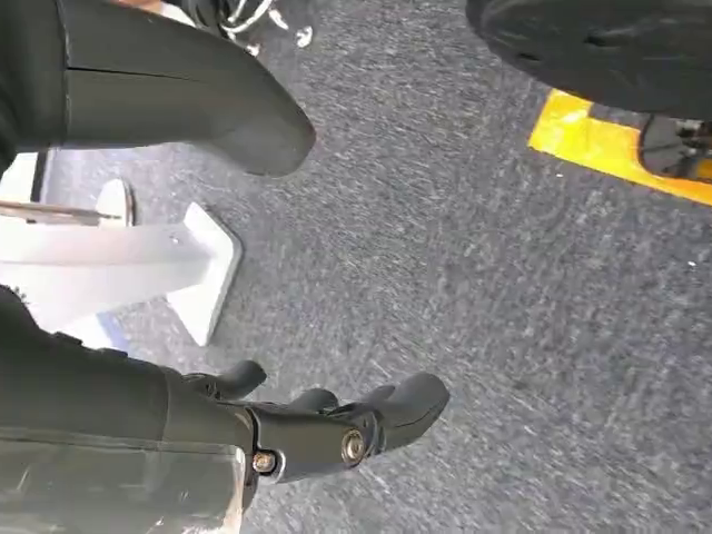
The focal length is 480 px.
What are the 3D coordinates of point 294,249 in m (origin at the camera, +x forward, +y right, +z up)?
(1.229, -0.160, 0.044)

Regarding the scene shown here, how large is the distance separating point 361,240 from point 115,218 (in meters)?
1.623

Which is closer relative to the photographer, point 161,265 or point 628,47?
point 628,47

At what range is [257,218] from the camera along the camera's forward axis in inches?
53.22

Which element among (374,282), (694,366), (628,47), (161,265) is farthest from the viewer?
(161,265)

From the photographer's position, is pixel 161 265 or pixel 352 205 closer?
pixel 352 205

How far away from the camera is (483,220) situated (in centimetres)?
85.6

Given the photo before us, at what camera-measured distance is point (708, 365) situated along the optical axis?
25.18 inches

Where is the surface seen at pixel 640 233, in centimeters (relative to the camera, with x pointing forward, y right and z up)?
(68.8, 38.6, 4.6)

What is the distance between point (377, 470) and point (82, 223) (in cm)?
183.3

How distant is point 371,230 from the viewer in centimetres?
104.4

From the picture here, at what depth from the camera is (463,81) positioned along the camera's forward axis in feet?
2.902

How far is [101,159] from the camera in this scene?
236.4cm

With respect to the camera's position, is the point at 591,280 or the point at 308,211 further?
the point at 308,211

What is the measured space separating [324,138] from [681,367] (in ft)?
2.714

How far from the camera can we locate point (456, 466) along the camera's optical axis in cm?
90.0

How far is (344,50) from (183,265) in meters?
0.739

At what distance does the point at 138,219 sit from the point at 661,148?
1899 mm

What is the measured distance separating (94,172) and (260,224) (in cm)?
162.1

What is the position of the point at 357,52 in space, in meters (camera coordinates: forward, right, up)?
(1.071, 0.002, 0.475)

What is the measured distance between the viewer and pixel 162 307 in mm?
1779

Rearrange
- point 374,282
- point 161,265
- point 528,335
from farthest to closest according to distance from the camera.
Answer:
point 161,265 > point 374,282 > point 528,335

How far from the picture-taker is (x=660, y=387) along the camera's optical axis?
67.6cm
